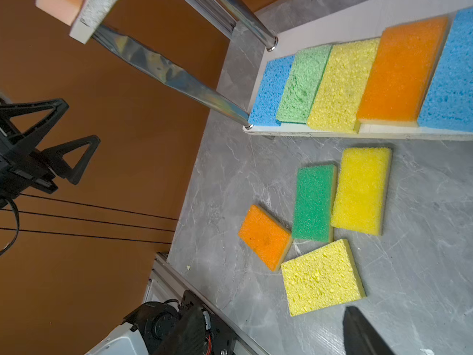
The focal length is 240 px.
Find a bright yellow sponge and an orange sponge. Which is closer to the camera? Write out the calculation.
Bright yellow sponge: pixel (361, 190), depth ~ 35.1 cm
Orange sponge: pixel (404, 63), depth ~ 28.2 cm
Compare the depths: 28.2 < 35.1
Closer to the camera: orange sponge
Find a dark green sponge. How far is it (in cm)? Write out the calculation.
Position in the image: (315, 190)
Edges: (312, 240), (316, 166)
Apparent size = sqrt((316 - 312)**2 + (240 - 166)**2) = 74 px
Actual size ~ 11.4 cm
Distance from the camera = focal length * actual size / apparent size = 240 * 11.4 / 74 = 37.0 cm
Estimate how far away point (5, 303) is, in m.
0.537
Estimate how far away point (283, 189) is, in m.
0.475
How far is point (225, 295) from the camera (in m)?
0.511
